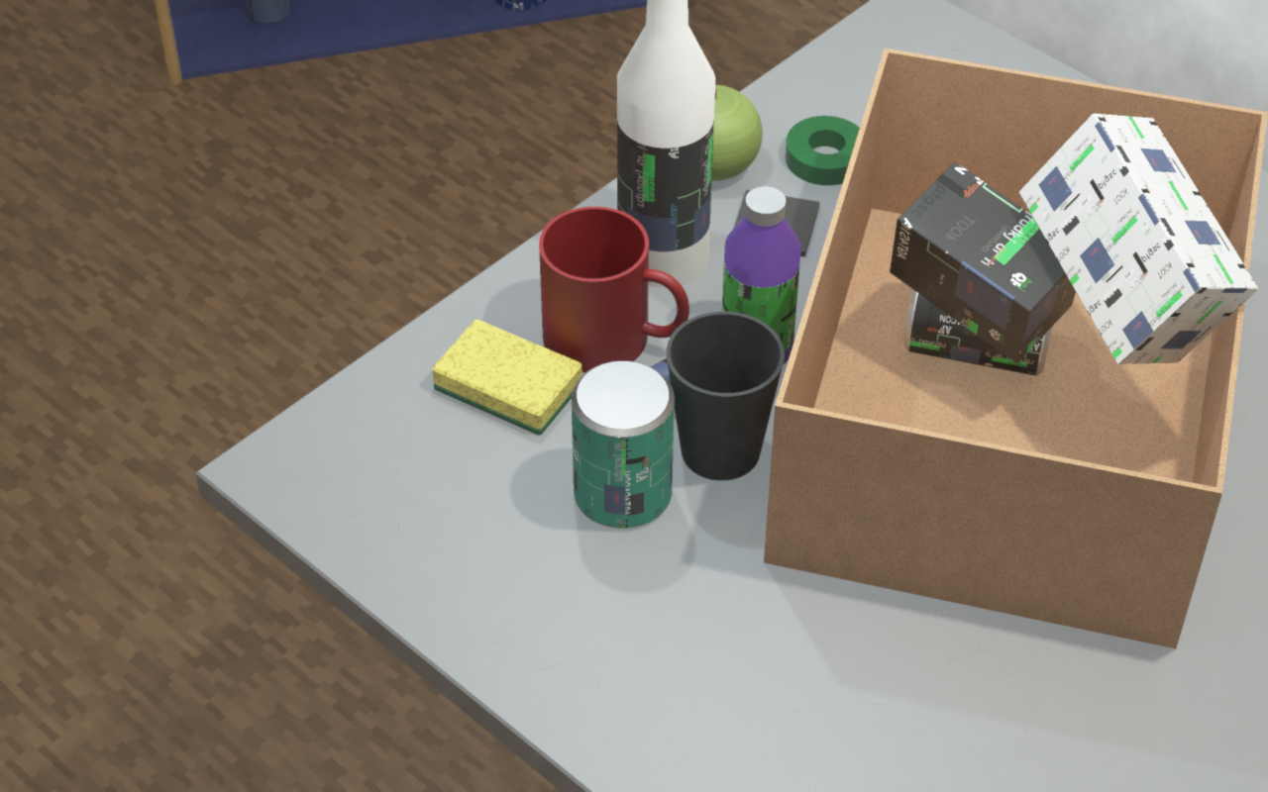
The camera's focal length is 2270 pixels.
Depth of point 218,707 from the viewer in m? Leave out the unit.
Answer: 2.52
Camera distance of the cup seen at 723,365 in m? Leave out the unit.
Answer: 1.72
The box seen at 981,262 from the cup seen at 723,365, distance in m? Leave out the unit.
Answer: 0.21
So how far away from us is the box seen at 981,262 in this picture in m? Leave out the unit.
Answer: 1.67
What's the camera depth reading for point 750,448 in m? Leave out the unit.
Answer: 1.69
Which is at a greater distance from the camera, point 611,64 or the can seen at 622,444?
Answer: point 611,64
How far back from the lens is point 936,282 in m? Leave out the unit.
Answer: 1.71
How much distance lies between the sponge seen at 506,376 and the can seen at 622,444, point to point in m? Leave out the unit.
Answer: 0.18
